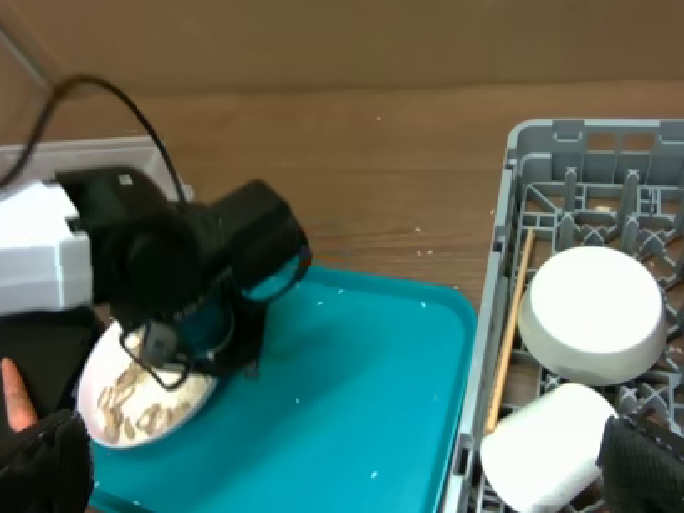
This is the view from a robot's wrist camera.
Operator: Between the spot at 223,52 and the spot at 301,203, which is further from where the shot was taken?
Robot: spot at 223,52
Operator: How far does the spot at 258,381 lie from the point of view of this shot, in centimetres? Round it. Digits only.
Robot: 58
Operator: Find the distance between the spot at 265,32 and the camera. I need it in centimetres. Round it. Digits only.
Robot: 78
Operator: Work out how far the spot at 467,401 is from the spot at 301,203. I need it in centimetres. Round it. Digits only.
Robot: 38
Operator: At what distance from the camera does the spot at 467,401 appear, in centimetres? Round it. Digits only.
Robot: 40
Operator: Between the spot at 574,82 and the spot at 519,228, which is at greater depth?
Robot: spot at 574,82
Operator: how far the spot at 574,82 from the spot at 519,228
I need it in centimetres. Round it. Digits only.
Robot: 26
